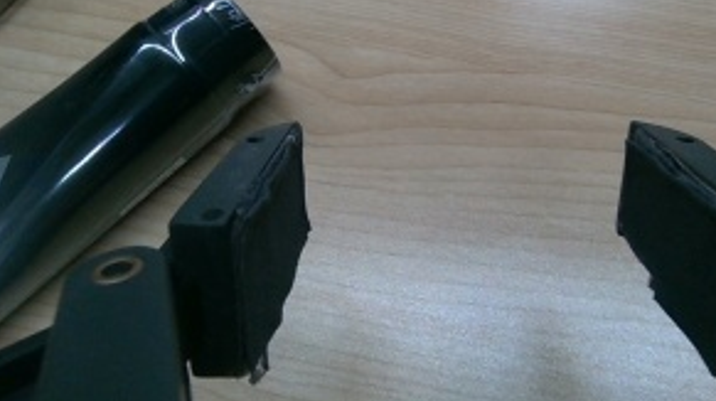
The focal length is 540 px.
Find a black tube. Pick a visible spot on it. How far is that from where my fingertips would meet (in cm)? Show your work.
Where the fingertips would meet: at (459, 158), depth ≈ 11.2 cm
Black tube: at (25, 200), depth ≈ 13.7 cm
Ahead = object depth − fingertip depth = 13.7 − 11.2 = 2.5 cm
Right of the fingertips ≈ -11.0 cm
Down from the fingertips ≈ 1.2 cm
Straight-line distance = √(ahead² + right² + down²) = √(2.5² + (-11.0)² + 1.2²) = 11.3 cm
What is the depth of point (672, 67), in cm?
18.6
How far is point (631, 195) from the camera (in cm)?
9.5
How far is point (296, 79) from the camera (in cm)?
18.7
